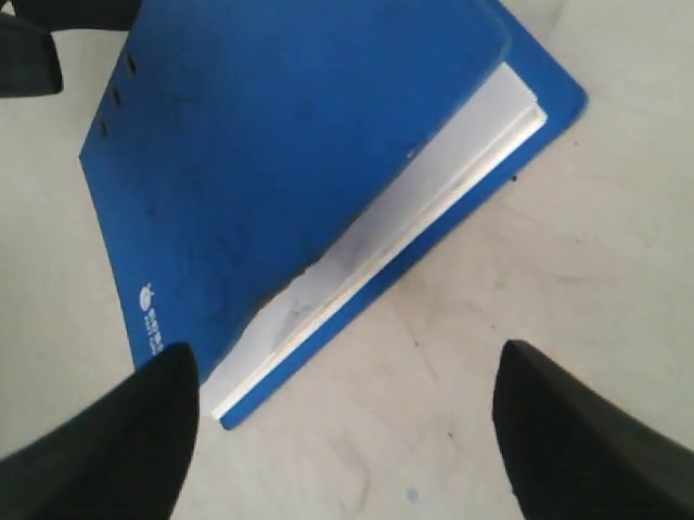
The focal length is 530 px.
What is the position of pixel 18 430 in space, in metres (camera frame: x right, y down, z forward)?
(-0.270, 0.160, 0.447)

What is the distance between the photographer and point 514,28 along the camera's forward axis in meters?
0.139

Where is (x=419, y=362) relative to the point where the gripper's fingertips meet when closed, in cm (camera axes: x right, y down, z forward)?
(2.3, 0.6, 4.4)

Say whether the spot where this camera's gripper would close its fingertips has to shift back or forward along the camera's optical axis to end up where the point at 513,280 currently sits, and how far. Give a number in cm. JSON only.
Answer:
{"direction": "forward", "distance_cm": 2.2}

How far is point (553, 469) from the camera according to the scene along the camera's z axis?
3.52 inches

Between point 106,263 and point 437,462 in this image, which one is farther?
point 106,263

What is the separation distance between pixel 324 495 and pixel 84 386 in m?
0.221

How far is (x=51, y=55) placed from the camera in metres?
0.198

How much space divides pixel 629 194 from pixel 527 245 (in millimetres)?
27

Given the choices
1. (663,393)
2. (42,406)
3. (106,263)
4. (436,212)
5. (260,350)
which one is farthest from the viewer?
(42,406)

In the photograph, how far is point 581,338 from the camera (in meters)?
0.131

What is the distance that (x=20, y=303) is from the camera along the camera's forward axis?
16.91 inches

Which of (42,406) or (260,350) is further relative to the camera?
(42,406)

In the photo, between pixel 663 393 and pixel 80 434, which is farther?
pixel 663 393

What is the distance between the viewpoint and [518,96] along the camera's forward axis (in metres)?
0.140

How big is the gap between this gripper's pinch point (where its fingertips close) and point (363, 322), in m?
0.059

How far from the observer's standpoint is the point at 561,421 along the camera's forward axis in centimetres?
8.6

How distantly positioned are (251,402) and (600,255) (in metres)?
0.152

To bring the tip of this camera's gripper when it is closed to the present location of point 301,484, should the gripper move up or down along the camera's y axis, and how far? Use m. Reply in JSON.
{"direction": "down", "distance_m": 0.062}

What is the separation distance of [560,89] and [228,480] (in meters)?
0.206

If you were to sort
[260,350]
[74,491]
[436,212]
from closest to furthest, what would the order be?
[74,491]
[436,212]
[260,350]

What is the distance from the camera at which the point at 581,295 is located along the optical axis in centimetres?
13.1

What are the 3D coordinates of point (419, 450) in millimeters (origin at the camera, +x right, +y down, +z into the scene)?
(23, 65, 165)

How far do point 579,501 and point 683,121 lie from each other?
8.2 centimetres

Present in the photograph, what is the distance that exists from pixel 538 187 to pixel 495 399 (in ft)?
0.180

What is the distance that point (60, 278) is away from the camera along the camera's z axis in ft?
1.208

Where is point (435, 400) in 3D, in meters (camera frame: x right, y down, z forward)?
(0.027, 0.049, 0.160)
